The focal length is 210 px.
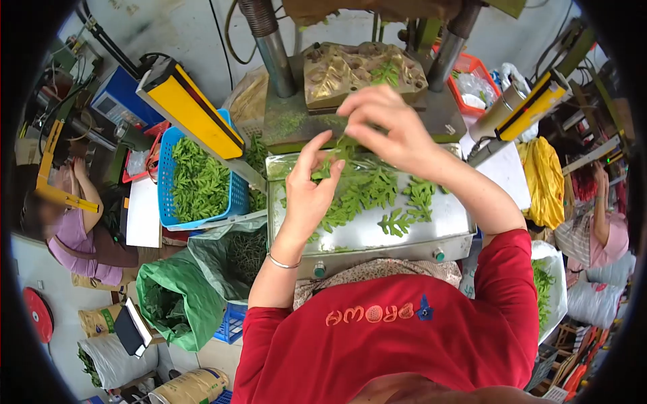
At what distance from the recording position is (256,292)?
316 millimetres

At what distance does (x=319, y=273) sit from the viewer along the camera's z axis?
0.46 meters

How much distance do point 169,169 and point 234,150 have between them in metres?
0.52

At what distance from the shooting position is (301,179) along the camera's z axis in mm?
248

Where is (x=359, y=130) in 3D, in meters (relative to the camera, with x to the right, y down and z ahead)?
(0.035, -0.077, 0.212)

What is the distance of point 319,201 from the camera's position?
0.854ft

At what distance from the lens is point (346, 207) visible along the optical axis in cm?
46.3

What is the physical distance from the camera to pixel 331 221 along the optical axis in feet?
1.50

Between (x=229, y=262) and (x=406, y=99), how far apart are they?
0.88 m

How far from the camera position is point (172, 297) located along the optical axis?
22.56 inches

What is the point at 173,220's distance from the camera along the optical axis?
0.55 m

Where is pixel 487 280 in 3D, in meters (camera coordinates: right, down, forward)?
(0.219, 0.107, 0.206)

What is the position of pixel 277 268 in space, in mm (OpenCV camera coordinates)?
(-75, 101, 298)

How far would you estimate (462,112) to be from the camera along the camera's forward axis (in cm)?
47.7
